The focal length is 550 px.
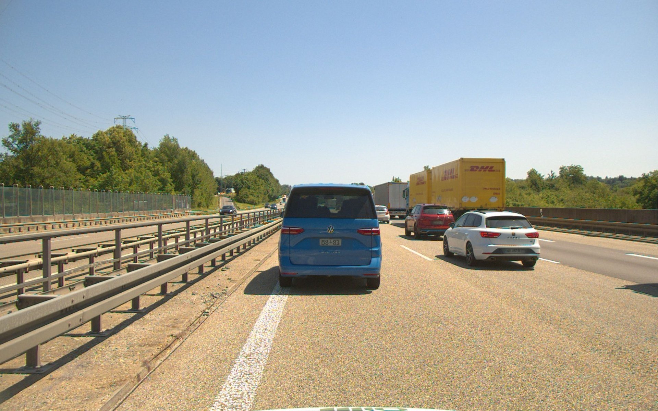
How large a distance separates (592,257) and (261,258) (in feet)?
34.0

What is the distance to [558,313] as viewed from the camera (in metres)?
8.11

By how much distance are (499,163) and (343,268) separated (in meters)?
23.1

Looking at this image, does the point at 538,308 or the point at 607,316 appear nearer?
the point at 607,316

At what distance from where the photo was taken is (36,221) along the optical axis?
46.7m

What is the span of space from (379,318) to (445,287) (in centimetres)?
329

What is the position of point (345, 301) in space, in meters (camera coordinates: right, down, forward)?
(0.18, 1.54, 8.97)

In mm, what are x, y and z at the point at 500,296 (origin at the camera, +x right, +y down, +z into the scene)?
(2846, 1550, 9502)

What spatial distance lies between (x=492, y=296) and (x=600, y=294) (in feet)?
6.98

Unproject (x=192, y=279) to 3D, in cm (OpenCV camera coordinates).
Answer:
(-268, 141, 1047)

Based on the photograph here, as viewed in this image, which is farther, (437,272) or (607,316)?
(437,272)

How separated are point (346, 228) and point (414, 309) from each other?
203 cm

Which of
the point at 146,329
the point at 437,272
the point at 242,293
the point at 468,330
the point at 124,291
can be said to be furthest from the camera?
the point at 437,272

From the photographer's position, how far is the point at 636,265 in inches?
600

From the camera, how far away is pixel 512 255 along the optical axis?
13.7 meters

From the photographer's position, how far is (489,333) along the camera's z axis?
669cm

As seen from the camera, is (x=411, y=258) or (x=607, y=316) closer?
(x=607, y=316)

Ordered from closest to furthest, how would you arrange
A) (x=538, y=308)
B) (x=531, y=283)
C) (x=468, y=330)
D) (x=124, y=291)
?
(x=124, y=291) < (x=468, y=330) < (x=538, y=308) < (x=531, y=283)

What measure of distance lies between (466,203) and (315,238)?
2223cm

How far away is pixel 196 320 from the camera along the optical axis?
712cm

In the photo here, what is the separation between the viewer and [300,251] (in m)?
9.59

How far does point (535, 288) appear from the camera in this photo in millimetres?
10521

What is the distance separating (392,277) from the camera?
11.9 meters
